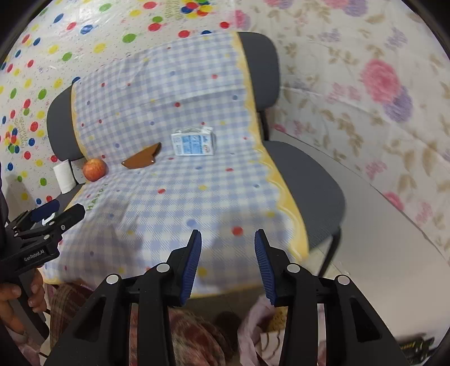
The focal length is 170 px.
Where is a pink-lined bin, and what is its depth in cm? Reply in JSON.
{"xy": [253, 329], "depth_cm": 27.9}
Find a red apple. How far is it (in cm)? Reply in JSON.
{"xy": [95, 169], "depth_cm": 42.5}
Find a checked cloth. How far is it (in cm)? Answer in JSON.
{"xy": [174, 202], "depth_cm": 30.0}
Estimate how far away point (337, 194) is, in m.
0.27
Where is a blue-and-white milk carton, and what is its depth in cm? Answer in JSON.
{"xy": [194, 142], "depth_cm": 42.7}
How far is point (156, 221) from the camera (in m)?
0.27
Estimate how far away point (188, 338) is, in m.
0.17
